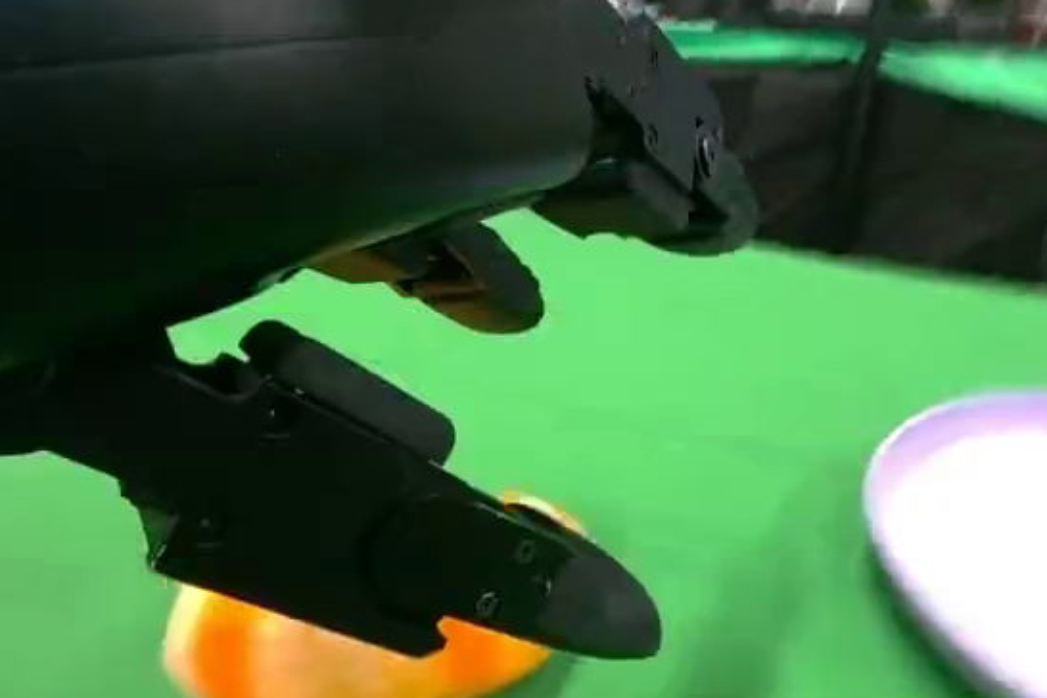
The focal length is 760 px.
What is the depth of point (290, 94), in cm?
6.1
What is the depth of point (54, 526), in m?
0.245
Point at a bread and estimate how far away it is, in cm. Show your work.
Location: (307, 672)
Edge pixels: (164, 656), (484, 696)
Span in pixels = √((484 − 164)² + (696 − 656)²) = 322 px
True span ≈ 7.5 cm
Distance = focal length × true span ÷ span in pixels = 760 × 7.5 ÷ 322 = 17.7 cm
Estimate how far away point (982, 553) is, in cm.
24.2
